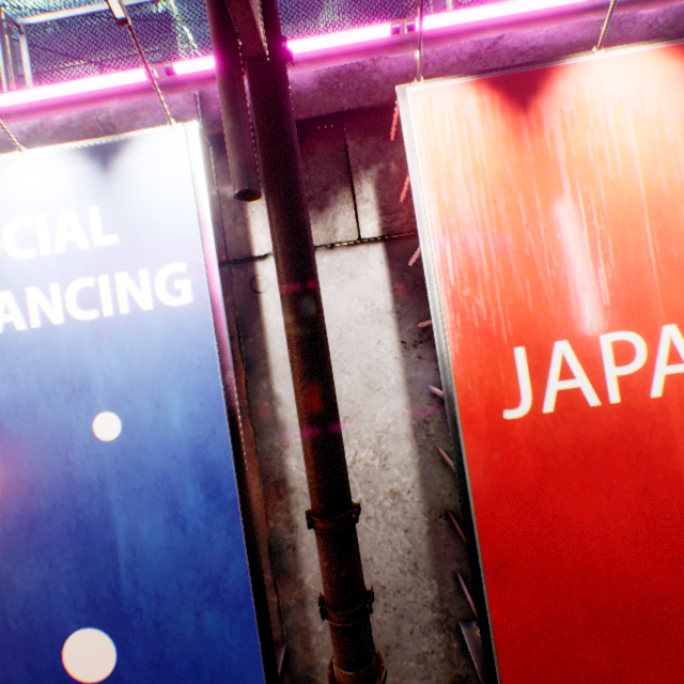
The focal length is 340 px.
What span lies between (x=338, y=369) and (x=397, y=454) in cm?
92

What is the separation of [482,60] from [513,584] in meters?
4.02

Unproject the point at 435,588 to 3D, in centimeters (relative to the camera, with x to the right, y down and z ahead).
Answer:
(83, 218, 302)

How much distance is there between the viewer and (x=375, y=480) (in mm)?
3049

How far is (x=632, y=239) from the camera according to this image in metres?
2.33

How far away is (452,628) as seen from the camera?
9.91 ft

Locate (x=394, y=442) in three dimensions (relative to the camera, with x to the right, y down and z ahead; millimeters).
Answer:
(471, 899, 3045)

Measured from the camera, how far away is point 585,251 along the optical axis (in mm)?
2338

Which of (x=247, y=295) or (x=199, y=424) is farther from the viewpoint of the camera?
(x=247, y=295)

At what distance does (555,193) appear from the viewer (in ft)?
7.70

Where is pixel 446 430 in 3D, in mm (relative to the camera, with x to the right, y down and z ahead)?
(922, 780, 3025)

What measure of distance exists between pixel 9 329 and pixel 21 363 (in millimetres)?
267

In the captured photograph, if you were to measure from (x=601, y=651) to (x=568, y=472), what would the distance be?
1220 millimetres

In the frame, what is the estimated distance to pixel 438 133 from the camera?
2379 millimetres

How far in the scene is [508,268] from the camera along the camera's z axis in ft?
7.73

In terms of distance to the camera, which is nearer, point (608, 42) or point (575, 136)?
point (575, 136)

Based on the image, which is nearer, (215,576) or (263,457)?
(215,576)

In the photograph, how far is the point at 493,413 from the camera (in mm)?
2354

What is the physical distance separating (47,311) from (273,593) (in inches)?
117

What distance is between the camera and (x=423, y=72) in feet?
9.37

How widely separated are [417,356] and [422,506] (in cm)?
132
